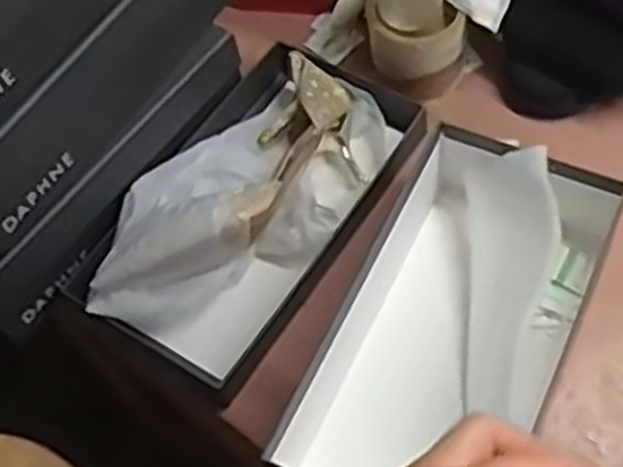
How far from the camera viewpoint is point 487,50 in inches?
33.30

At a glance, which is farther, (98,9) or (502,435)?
(98,9)

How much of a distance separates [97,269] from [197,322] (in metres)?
0.092

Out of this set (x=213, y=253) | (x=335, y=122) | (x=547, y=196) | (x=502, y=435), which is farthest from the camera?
(x=335, y=122)

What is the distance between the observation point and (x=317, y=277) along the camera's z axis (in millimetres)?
735

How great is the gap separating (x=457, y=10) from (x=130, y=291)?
363mm

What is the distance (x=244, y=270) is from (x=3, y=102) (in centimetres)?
23.2

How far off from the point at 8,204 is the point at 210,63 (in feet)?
0.717

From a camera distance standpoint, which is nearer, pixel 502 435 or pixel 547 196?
pixel 502 435

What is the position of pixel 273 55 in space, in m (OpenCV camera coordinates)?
(-0.035, -0.169, 0.853)

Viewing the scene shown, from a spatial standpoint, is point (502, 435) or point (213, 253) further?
point (213, 253)

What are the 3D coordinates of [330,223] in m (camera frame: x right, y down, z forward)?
(0.017, -0.009, 0.727)

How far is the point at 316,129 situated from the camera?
0.770 metres

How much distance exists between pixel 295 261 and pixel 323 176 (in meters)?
0.089

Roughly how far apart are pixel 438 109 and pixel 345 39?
0.122 m

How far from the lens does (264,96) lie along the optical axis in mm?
853

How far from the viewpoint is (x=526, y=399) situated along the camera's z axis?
59.1 cm

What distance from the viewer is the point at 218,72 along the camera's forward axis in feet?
2.628

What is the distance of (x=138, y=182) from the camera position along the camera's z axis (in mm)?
760

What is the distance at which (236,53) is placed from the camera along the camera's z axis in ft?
2.653

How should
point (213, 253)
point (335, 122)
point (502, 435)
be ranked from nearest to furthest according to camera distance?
point (502, 435) < point (213, 253) < point (335, 122)

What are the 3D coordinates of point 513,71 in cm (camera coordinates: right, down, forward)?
(18.7, -14.9, 81.0)

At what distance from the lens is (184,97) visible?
78.2 centimetres
